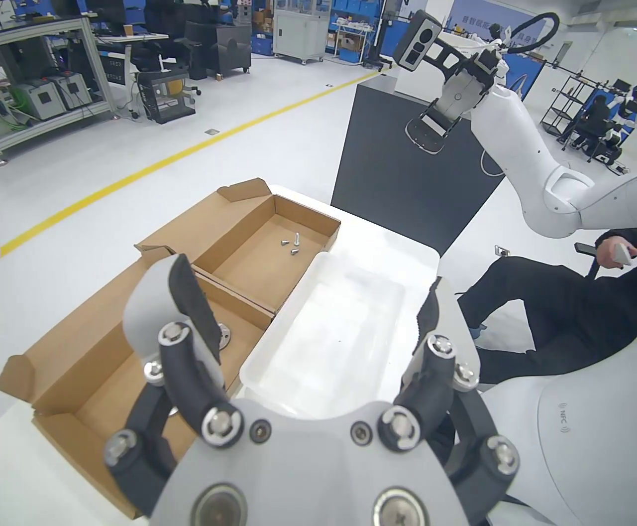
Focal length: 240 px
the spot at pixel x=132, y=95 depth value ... 8.0 feet
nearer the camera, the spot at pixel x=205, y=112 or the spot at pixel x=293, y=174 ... the spot at pixel x=293, y=174
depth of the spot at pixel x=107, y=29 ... 6.6 feet
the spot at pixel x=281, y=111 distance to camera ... 10.2 feet
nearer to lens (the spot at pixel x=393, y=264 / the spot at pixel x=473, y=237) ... the spot at pixel x=393, y=264
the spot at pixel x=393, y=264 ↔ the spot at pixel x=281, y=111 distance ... 10.7 feet
